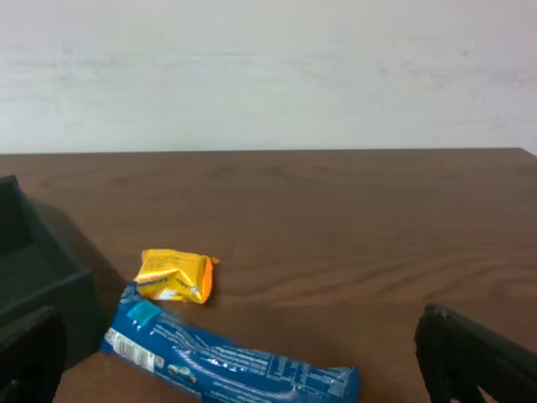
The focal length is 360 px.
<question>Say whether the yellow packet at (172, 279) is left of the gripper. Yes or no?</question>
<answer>Yes</answer>
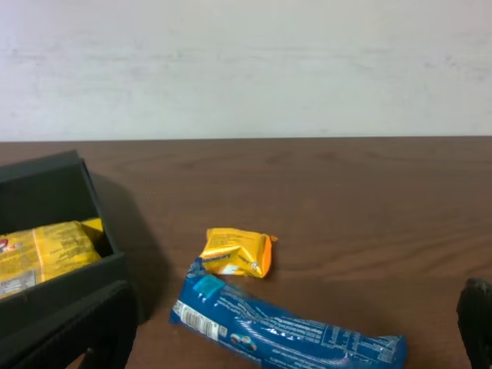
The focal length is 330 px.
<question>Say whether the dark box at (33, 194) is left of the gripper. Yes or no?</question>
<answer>Yes</answer>
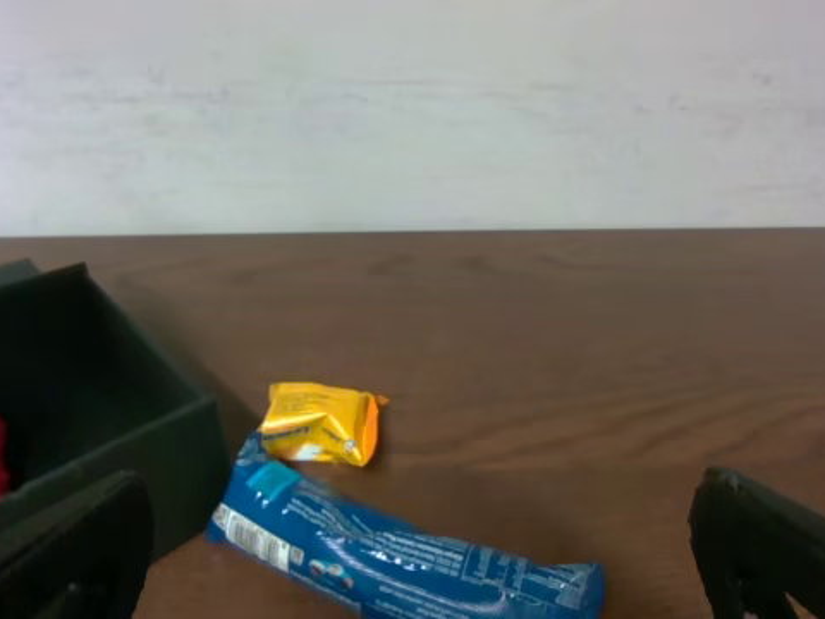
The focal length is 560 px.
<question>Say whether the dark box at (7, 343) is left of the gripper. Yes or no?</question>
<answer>Yes</answer>
